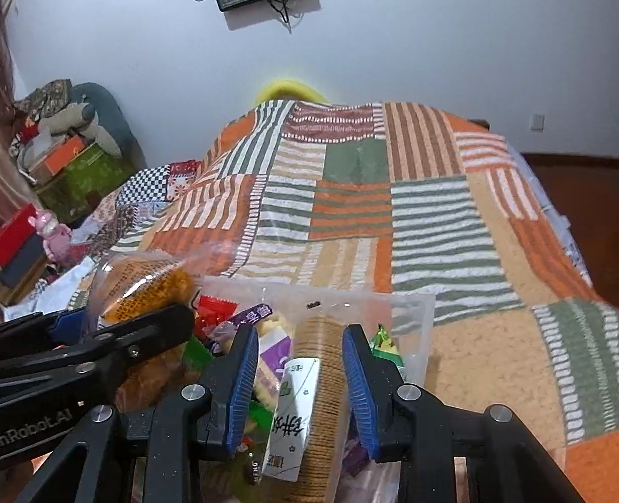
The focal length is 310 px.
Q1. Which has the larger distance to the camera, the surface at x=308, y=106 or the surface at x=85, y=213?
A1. surface at x=85, y=213

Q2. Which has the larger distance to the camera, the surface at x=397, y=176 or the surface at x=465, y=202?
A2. surface at x=397, y=176

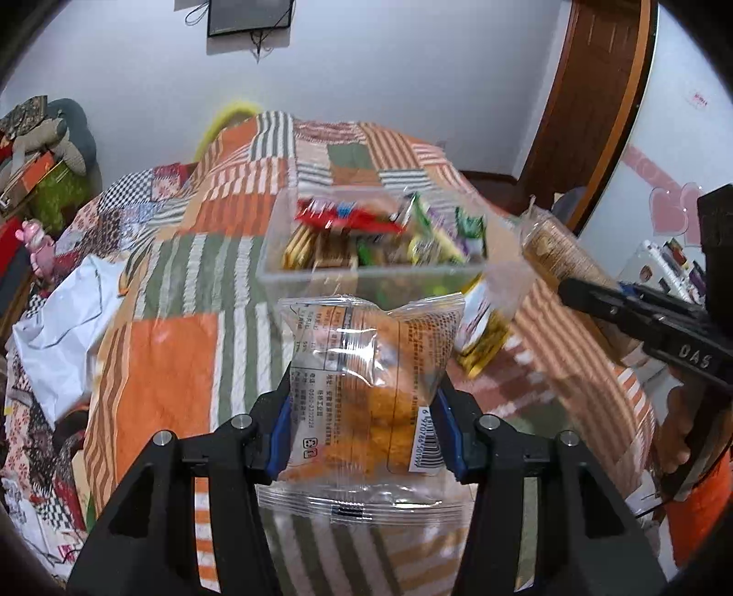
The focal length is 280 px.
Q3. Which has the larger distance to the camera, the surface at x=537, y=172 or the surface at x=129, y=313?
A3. surface at x=537, y=172

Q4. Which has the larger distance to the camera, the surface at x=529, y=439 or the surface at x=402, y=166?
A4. surface at x=402, y=166

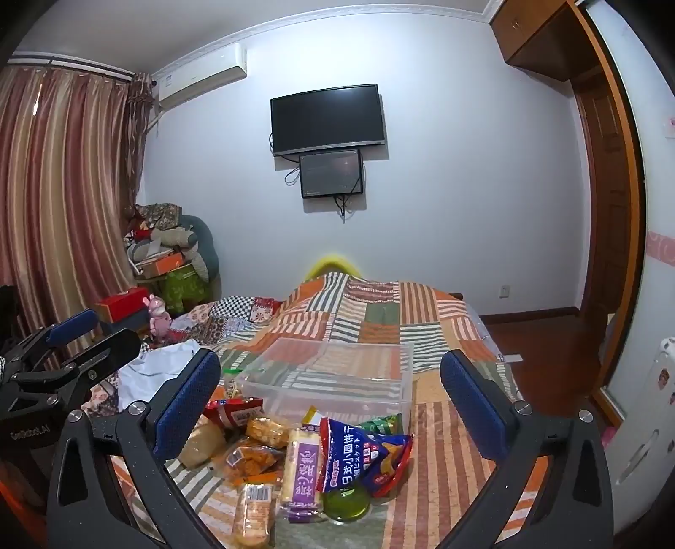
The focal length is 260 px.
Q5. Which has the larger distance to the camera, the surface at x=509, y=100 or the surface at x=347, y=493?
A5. surface at x=509, y=100

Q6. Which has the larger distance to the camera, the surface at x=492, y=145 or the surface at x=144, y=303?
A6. surface at x=492, y=145

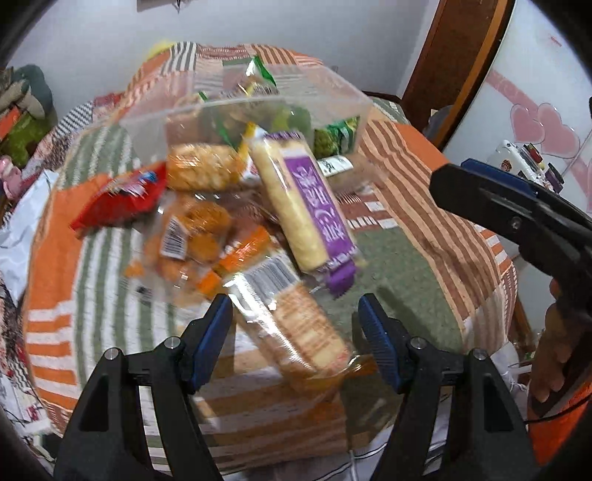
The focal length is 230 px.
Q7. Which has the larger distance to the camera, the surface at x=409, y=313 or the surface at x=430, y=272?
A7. surface at x=430, y=272

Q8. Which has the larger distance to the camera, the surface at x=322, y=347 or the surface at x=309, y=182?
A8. surface at x=309, y=182

